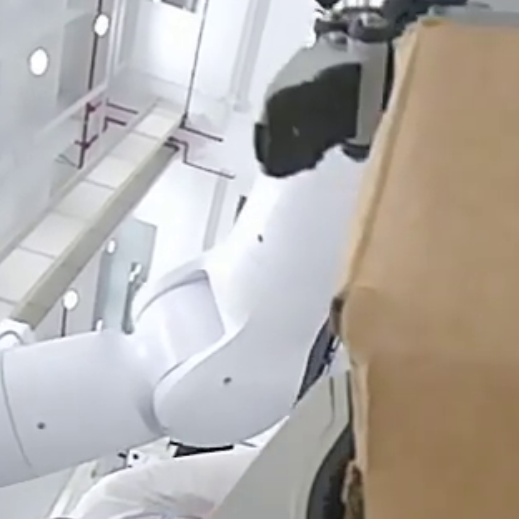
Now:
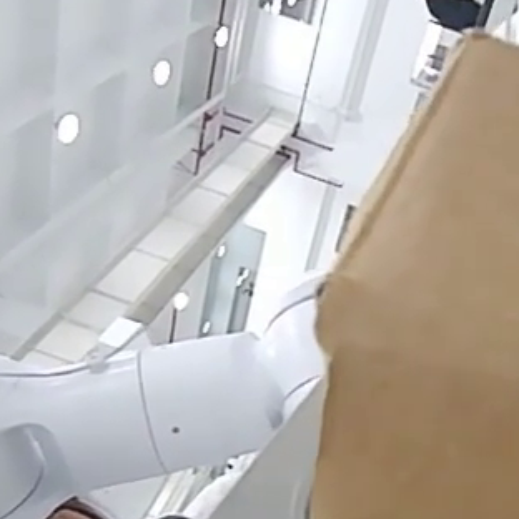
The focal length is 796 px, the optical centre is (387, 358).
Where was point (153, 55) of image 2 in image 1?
[29, 44]
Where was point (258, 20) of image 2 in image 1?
[139, 8]
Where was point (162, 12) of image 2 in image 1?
out of view
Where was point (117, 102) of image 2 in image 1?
out of view
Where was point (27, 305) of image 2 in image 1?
out of view
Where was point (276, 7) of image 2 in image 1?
out of view
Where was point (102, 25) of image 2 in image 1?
out of view
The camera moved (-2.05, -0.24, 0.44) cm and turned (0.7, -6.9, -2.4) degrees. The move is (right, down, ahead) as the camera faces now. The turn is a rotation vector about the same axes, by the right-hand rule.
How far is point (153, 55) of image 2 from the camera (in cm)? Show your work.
In image 1: (29, 44)
Lens distortion: small
Corrected for the turn = (29, 44) rotated by (-0.7, 6.9, 2.4) degrees = (153, 57)
Parallax in y = 57 - 55 = 2 px, too small to triangulate
Estimated depth ≈ 617.3 cm
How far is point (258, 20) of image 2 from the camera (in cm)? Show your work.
In image 1: (139, 8)
Lens distortion: small
Corrected for the turn = (139, 8) rotated by (-0.7, 6.9, 2.4) degrees = (256, 21)
Parallax in x = 256 - 258 = -2 px, too small to triangulate
Estimated depth ≈ 683.6 cm
